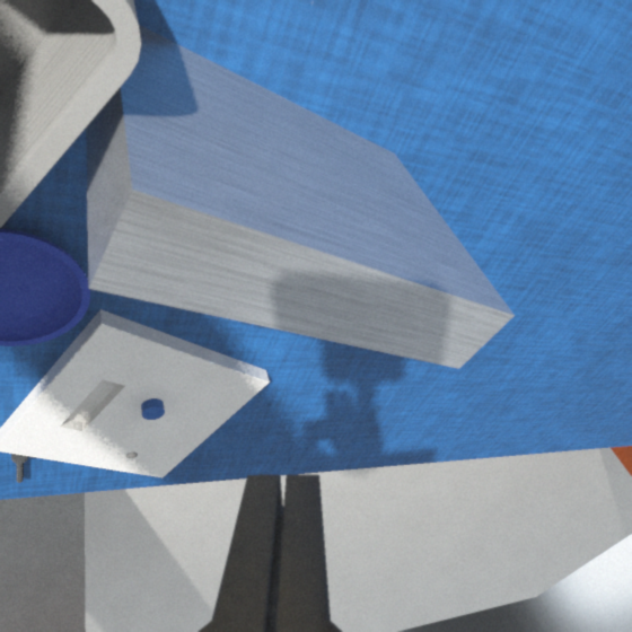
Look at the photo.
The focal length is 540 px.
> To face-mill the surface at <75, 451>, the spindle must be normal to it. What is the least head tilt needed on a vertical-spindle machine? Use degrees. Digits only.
0
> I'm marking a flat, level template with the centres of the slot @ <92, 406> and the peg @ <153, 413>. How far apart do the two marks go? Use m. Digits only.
0.033
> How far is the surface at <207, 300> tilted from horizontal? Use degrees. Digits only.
0
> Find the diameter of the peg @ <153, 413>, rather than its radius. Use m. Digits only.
0.013
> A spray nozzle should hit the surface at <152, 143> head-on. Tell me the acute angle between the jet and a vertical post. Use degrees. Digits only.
90
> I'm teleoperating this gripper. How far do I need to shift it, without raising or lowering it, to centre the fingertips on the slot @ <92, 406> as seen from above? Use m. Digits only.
0.170
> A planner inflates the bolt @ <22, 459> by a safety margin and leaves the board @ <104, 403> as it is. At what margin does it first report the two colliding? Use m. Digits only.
0.005
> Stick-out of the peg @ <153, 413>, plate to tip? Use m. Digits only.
0.006
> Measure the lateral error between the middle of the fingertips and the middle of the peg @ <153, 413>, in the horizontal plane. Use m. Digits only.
0.169
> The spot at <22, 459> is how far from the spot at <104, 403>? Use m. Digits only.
0.066
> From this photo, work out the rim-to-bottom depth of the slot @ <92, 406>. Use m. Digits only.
0.007
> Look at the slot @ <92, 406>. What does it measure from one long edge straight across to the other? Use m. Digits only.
0.014
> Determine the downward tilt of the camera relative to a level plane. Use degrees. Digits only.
41
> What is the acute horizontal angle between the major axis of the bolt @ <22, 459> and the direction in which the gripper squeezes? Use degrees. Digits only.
68
